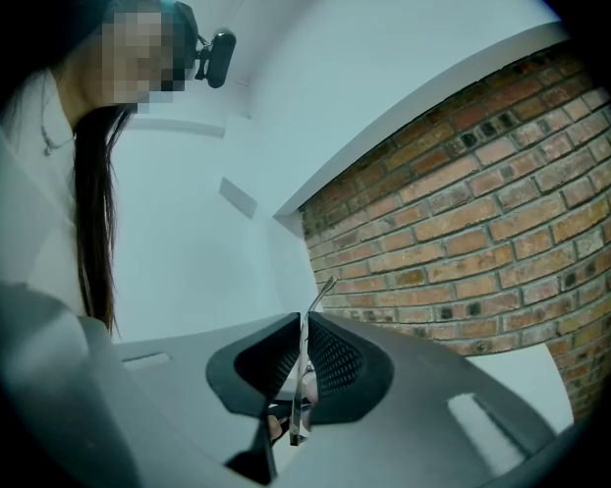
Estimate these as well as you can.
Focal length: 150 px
Operator: the depth at the surface at (252, 260)? Use centimeters. Roughly is fine. Tell me briefly.
Robot: From where the picture was taken, the surface at (252, 260) is about 65 cm away.
Operator: Based on this photo, what's the distance between the surface at (359, 188) and the surface at (348, 276)? Use centimeters. Roughly is fine. Tell me briefly.
Robot: A string stretched from the surface at (359, 188) to the surface at (348, 276) would measure 34 cm.
Operator: At what distance from the camera does the surface at (359, 188) appear? Use centimeters. Roughly is fine. Tell me briefly.
Robot: The surface at (359, 188) sits 50 cm from the camera.
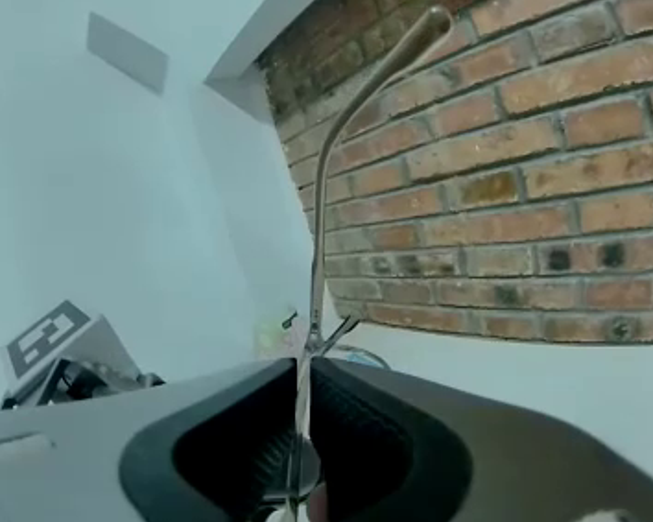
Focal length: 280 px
Operator: the depth at the surface at (340, 214)? Use centimeters. Roughly is fine. Tell me briefly.
Robot: From where the picture was taken, the surface at (340, 214) is about 61 cm away.
Operator: Based on this photo, what's the distance between the surface at (172, 345) and the surface at (128, 166)? Use centimeters. Roughly is fine. Tell me briefly.
Robot: A string stretched from the surface at (172, 345) to the surface at (128, 166) would measure 40 cm.
Operator: At what distance from the camera does the surface at (244, 320) appear? Use centimeters. Roughly is fine. Tell me briefly.
Robot: The surface at (244, 320) sits 64 cm from the camera.
